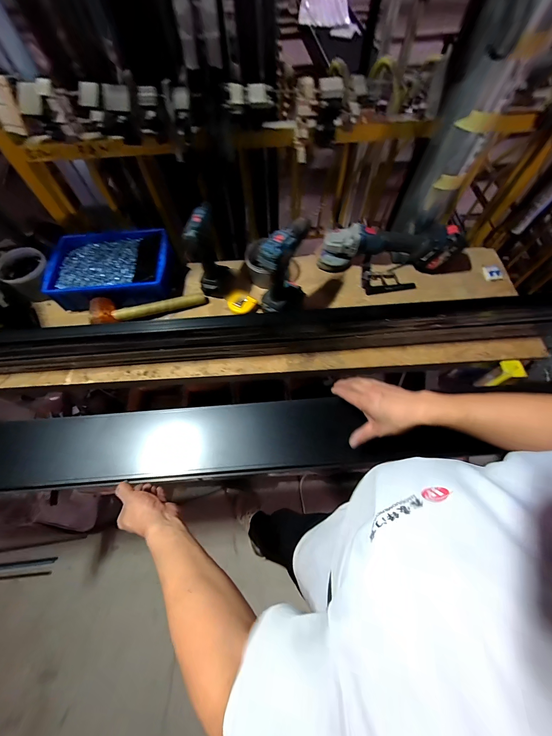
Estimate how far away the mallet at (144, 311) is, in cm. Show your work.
Edge pixels: (89, 308), (207, 303)
Actual size: about 30.4 cm
Apparent size = sqrt((207 - 89)^2 + (308 - 303)^2) = 118 px
Focal length: about 280 px
Distance from the camera = focal length * actual size / apparent size = 280 * 30.4 / 118 = 72.1 cm
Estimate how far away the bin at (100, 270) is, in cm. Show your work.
Edge pixels: (42, 278), (175, 266)
Actual size: about 36.2 cm
Apparent size = sqrt((175 - 42)^2 + (278 - 266)^2) = 134 px
Distance from the camera = focal length * actual size / apparent size = 280 * 36.2 / 134 = 75.6 cm
